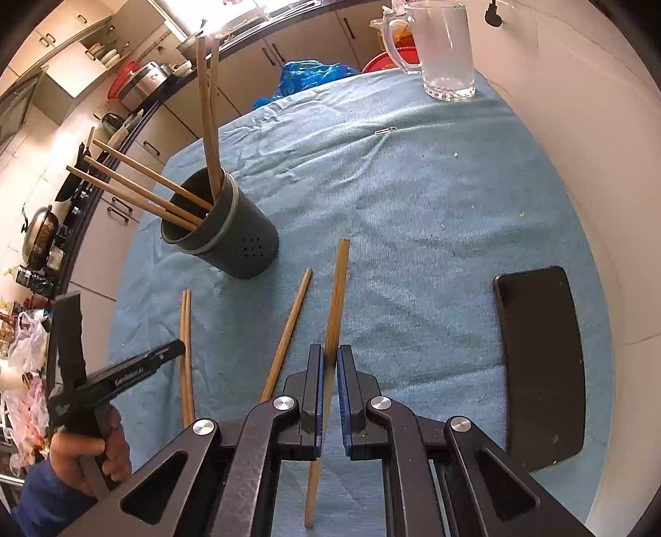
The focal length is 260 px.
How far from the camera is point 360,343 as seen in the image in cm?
20.2

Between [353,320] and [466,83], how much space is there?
35.4cm

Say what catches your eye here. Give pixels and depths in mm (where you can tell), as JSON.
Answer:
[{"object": "table", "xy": [415, 196], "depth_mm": 240}, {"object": "phone", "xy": [541, 364], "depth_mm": 136}, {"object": "utensil holder", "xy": [223, 223], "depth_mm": 198}, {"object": "single chopstick", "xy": [288, 330], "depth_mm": 225}, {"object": "glass mug", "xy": [444, 49]}]

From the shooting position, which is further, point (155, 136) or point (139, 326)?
point (155, 136)

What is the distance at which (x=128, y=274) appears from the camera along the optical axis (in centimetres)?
38.6

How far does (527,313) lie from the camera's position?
0.510ft

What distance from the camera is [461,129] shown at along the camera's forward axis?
0.834 feet

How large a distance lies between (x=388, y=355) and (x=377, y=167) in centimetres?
19.8

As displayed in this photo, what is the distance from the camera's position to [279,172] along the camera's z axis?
32.5 cm

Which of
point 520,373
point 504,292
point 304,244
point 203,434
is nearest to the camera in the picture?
point 203,434

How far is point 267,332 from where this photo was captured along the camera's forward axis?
0.24 m

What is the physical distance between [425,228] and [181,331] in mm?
295

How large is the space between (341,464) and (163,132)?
1.66 meters

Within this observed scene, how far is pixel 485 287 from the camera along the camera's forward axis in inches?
7.23

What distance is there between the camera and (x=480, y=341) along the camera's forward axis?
0.17m

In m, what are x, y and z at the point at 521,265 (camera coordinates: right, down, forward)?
(0.163, -0.006, 0.177)

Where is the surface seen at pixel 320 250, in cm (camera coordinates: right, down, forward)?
(-1.0, -1.7, 25.2)

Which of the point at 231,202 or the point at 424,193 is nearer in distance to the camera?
the point at 231,202
